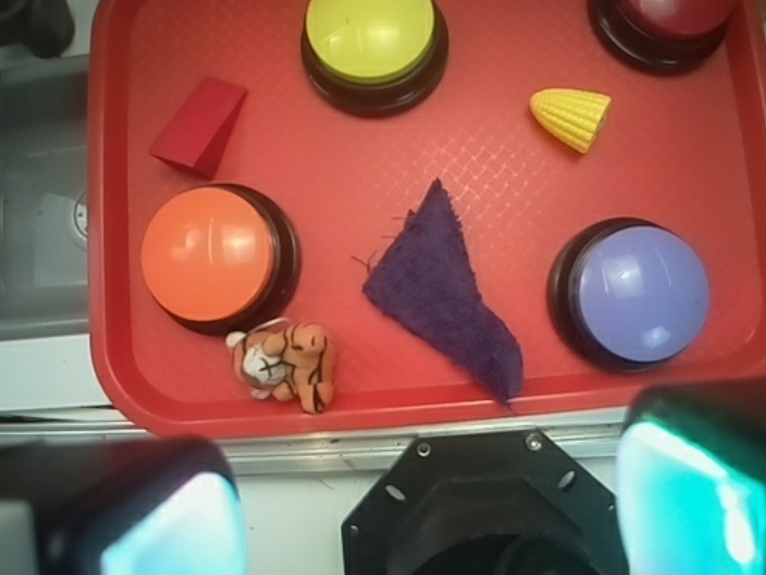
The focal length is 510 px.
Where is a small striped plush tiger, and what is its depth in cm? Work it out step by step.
Location: (288, 360)
Endpoints: (233, 368), (332, 365)
Size in pixels = √((332 − 233)² + (368 − 365)²) = 99 px
Physical size ≈ 5.6 cm
Distance = focal length × physical size ÷ size in pixels = 510 × 5.6 ÷ 99 = 28.8 cm
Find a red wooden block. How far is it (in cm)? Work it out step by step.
Location: (201, 124)
Endpoints: (175, 113), (229, 135)
Size in pixels = √((229 − 175)² + (135 − 113)²) = 58 px
Physical size ≈ 3.7 cm
Distance = focal length × physical size ÷ size in pixels = 510 × 3.7 ÷ 58 = 32.5 cm
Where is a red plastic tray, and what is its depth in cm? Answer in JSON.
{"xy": [124, 370], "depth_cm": 30.1}
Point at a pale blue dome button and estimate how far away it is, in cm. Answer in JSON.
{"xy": [635, 292], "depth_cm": 27.2}
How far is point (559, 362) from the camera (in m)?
0.305
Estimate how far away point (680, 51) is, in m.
0.299
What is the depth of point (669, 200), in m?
0.309
